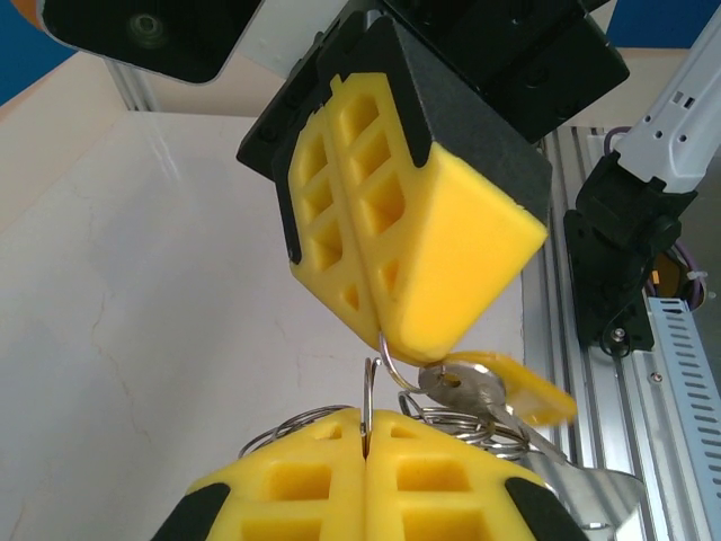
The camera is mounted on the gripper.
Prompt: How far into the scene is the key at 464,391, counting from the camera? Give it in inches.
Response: 4.0

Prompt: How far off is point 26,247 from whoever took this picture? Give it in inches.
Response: 23.4

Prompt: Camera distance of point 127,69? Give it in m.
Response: 0.781

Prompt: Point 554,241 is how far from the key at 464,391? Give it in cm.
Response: 50.3

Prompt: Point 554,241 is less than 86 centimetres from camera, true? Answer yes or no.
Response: Yes

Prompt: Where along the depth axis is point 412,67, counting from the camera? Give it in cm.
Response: 8.9

